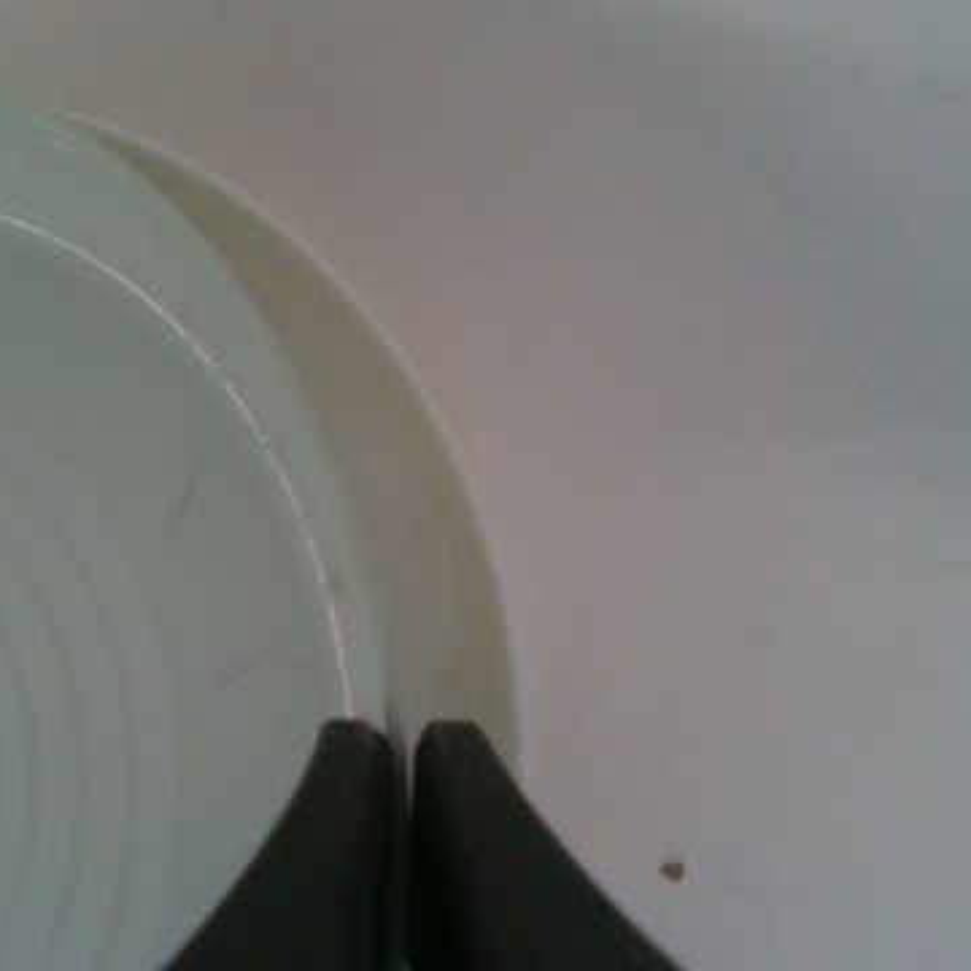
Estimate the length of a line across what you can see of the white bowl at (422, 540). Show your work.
Actual size ~ 10.2 cm
Opposite edges: (204, 174), (517, 762)
Size in pixels = sqrt((517 - 204)**2 + (762 - 174)**2) = 666 px
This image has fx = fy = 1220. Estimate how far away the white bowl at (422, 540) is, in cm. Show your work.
Depth = focal length * actual size / size in pixels = 1220 * 10.2 / 666 = 18.7 cm
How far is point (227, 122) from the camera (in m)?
0.19
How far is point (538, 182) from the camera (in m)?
0.18
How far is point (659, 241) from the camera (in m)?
0.18
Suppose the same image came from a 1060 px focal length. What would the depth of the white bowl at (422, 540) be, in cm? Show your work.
Depth = focal length * actual size / size in pixels = 1060 * 10.2 / 666 = 16.2 cm
